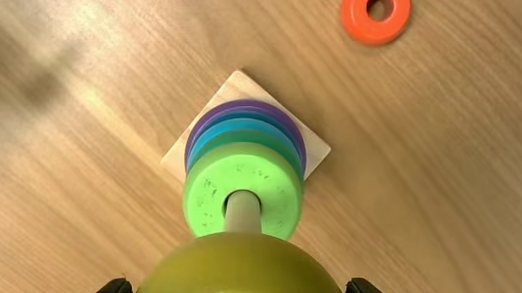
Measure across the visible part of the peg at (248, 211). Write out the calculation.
Physical size ≈ 1.4 cm
Edges: (226, 211), (261, 211)
Size in pixels = 261 - 226 = 35 px
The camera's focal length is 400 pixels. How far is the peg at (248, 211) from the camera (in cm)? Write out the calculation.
Distance = focal length * physical size / size in pixels = 400 * 1.4 / 35 = 16.0 cm
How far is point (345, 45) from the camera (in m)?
0.269
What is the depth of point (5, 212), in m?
0.300
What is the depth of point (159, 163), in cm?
29.0
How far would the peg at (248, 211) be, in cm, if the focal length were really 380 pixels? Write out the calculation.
Distance = focal length * physical size / size in pixels = 380 * 1.4 / 35 = 15.2 cm
